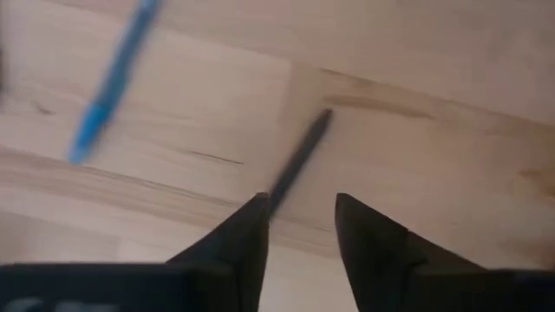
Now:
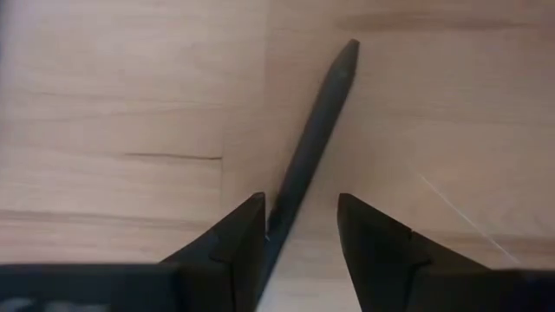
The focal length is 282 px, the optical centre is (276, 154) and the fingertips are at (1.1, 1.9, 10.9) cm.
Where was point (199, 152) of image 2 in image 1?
[230, 157]
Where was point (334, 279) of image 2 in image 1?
[315, 254]
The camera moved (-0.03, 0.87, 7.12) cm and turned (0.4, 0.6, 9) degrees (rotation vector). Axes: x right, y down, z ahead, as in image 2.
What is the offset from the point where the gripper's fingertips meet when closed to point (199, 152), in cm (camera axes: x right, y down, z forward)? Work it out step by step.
Same point in image 1: (230, 157)
Lens distortion: small
Without the rotation = (230, 157) rotated by (-0.4, -0.6, -9) degrees = (228, 166)
Disparity in x = 228 - 199 = 29 px
Pixels from centre = 228 - 276 = -48 px
Depth = (focal length * move right - pixels from centre * move ahead) / disparity = (282 * (-0.03) - (-48) * 7.12) / 29 = (-8.46 - (-341.76)) / 29 = 333.3 / 29 = 11.5 cm
Right of the camera = (x - centre x) * depth / focal length = (199 - 276) * 11.5 / 282 = -3.1 cm
Down from the camera = (y - centre y) * depth / focal length = (152 - 154) * 11.5 / 282 = -0.1 cm
Offset = (right, down, depth) - fingertips = (-3.1, -0.1, 11.5) - (1.1, 1.9, 10.9) = (-4.2, -2.0, 0.6) cm
Between the fingers? maybe
